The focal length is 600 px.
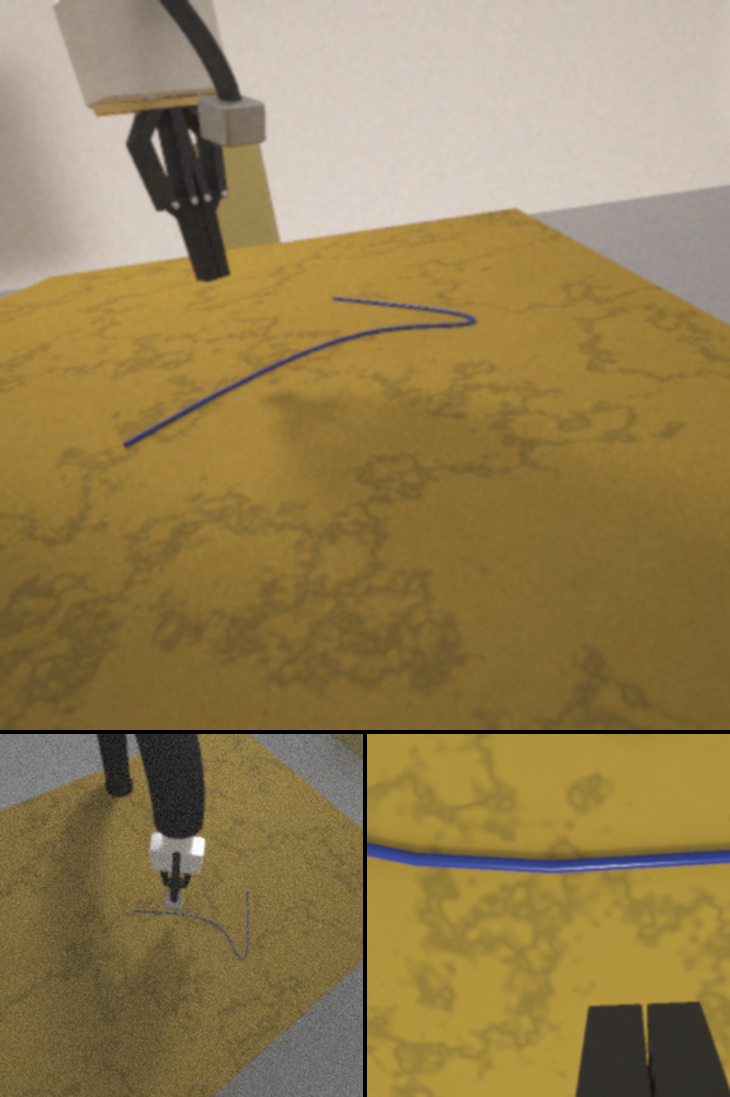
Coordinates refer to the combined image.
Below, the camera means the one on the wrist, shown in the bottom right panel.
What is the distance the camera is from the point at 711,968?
196 millimetres

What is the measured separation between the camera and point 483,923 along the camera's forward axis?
0.652 feet

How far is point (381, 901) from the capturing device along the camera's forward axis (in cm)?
20.0

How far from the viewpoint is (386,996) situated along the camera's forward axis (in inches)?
8.40

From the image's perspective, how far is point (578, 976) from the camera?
203mm

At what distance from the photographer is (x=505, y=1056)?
0.715ft

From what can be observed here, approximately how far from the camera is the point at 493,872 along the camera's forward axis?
19.2 cm

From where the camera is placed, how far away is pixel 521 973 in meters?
0.20
